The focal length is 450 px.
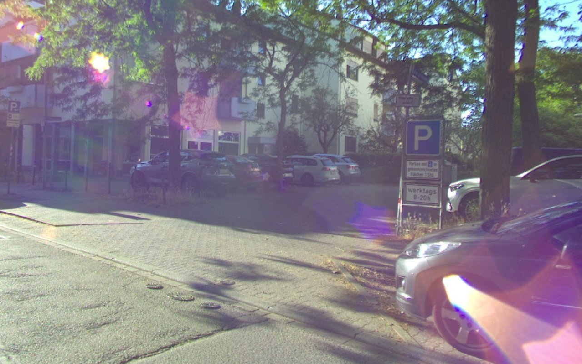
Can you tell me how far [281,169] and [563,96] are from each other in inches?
391

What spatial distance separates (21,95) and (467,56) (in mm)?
22959

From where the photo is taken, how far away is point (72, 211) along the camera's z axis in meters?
12.5

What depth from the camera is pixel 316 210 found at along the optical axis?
14.9 meters

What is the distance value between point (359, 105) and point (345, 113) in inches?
228

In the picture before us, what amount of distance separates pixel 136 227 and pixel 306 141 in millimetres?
26108

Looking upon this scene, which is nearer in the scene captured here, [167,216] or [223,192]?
[167,216]

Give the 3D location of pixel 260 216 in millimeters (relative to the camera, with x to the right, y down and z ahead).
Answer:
(-880, 925, 12784)

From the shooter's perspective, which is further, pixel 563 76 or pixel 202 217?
pixel 563 76

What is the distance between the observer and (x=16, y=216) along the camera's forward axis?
437 inches

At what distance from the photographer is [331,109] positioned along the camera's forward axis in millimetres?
34149

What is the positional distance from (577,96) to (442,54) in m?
4.59

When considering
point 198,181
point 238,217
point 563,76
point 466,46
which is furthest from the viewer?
point 466,46

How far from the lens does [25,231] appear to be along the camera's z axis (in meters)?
9.41

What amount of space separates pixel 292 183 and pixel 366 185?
8165mm

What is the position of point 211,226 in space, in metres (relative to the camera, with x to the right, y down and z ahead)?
(-1.83, 1.00, 10.43)

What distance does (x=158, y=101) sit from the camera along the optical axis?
763 inches

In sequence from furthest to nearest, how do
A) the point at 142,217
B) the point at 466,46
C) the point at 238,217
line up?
1. the point at 466,46
2. the point at 238,217
3. the point at 142,217

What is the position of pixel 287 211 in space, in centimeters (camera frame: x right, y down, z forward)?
(-14, 88, 1444)

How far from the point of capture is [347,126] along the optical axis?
1240 inches

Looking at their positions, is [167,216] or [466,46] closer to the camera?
[167,216]

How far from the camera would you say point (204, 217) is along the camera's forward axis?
11947mm

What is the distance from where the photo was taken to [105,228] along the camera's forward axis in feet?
32.4
